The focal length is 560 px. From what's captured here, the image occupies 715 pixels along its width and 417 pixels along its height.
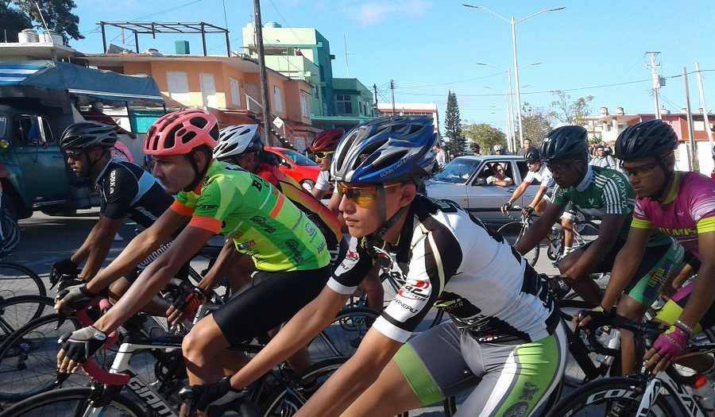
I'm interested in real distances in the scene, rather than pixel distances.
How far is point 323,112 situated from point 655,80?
27.4 m

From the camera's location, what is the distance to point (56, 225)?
44.8 ft

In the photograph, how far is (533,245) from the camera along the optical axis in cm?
427

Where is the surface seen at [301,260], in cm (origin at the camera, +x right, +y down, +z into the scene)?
(-33, 30, 329)

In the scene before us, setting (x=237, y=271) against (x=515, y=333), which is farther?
(x=237, y=271)

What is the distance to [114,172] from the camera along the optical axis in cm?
384

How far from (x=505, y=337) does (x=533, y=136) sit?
56.7 metres

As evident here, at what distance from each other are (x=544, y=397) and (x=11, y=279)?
5455 millimetres

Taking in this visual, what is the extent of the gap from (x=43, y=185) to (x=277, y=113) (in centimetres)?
2696

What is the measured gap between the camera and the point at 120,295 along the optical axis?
4020 millimetres

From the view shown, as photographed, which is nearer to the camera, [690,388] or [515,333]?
[515,333]

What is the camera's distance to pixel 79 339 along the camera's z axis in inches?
95.9

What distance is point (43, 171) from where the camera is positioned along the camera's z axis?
12.5m

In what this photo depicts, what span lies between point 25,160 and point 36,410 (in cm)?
1140

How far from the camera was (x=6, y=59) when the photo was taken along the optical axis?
2370 cm

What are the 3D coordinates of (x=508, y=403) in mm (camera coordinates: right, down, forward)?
(574, 745, 2146)

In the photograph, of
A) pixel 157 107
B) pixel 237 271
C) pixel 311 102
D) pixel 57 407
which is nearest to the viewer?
pixel 57 407

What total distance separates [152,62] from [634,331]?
3268 centimetres

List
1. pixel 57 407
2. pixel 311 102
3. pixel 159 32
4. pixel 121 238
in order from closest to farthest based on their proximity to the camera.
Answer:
pixel 57 407 → pixel 121 238 → pixel 159 32 → pixel 311 102

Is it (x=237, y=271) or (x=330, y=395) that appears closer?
(x=330, y=395)

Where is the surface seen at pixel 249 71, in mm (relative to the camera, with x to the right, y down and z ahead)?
(-6769, -8530, 35156)

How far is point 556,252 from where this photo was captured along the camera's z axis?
8.96 meters

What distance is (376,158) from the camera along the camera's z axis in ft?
7.01
